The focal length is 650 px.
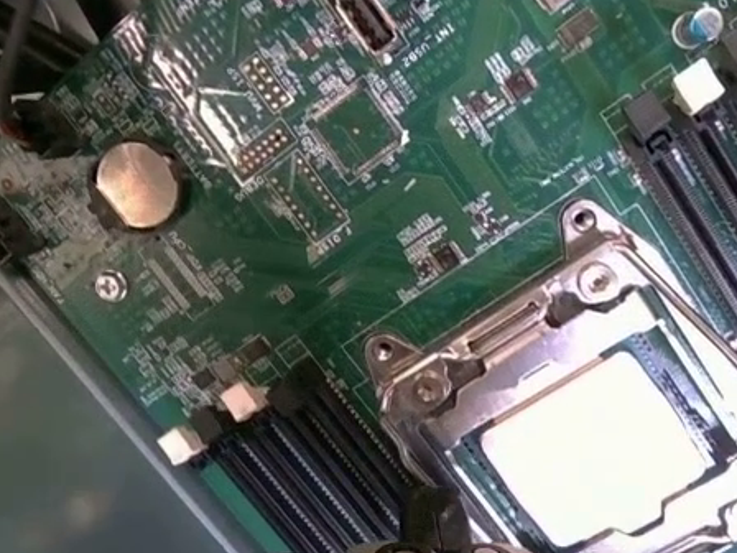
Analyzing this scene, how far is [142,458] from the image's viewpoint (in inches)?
6.52

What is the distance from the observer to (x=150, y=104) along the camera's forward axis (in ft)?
0.502

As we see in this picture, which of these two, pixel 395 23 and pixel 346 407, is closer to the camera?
pixel 395 23

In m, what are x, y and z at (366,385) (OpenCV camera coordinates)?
(-0.001, 0.028, 0.163)

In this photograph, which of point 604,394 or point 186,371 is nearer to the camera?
point 604,394

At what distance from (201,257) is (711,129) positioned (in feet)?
0.389

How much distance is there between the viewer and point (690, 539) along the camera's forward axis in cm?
15.6

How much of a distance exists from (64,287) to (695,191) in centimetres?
15.2

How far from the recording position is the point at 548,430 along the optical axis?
15.1cm

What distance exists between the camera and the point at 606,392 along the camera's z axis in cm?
14.8

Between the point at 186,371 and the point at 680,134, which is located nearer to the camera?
the point at 680,134

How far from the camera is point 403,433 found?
16.0 cm

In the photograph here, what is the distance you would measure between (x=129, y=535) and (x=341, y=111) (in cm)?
12.3

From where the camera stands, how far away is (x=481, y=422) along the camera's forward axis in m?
0.152

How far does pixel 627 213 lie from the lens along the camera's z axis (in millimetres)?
145

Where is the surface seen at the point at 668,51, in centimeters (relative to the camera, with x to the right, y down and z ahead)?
(6.3, -4.7, 13.7)

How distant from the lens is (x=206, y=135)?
0.502 ft

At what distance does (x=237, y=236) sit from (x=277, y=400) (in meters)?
0.041

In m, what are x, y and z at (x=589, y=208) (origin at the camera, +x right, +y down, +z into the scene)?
(0.050, -0.015, 0.145)

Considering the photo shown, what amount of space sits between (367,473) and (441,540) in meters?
0.048

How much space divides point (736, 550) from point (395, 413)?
9.5 centimetres
